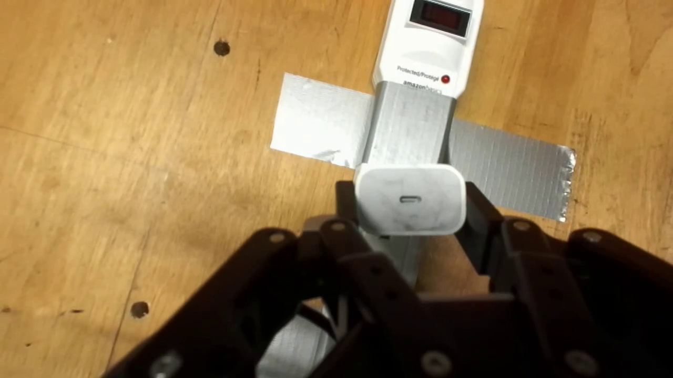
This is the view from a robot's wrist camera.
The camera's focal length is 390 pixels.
Operator: What length does the pale rounded charger block at x=412, y=197 have (inches)?
Robot: 1.7
Operator: From this photo, how wide is the pale rounded charger block at x=412, y=197 (inches)?
Robot: 1.1
Operator: How far from the camera would you say the pale rounded charger block at x=412, y=197 is (inches)?
Robot: 5.9
